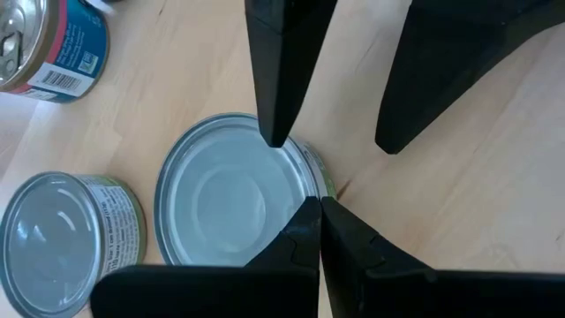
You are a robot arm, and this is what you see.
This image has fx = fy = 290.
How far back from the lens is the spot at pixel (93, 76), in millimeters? 199 mm
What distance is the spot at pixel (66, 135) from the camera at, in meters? 0.209 m
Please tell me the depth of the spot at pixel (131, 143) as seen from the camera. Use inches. 7.4 in
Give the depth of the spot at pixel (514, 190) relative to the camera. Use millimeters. 121 mm
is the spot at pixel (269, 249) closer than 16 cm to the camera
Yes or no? yes
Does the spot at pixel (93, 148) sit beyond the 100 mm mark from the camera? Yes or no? yes
